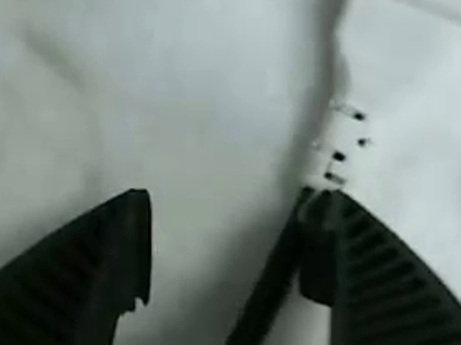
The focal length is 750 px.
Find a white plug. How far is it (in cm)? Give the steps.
Pixel: (410, 9)
Opposite edges: (337, 31), (446, 60)
Size in pixels = sqrt((446 - 337)^2 + (60 - 31)^2) = 113 px
Physical size ≈ 1.9 cm
Depth = focal length * physical size / size in pixels = 750 * 1.9 / 113 = 12.6 cm
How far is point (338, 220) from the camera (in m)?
0.12
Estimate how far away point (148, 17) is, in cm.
14.1
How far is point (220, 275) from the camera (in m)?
0.13
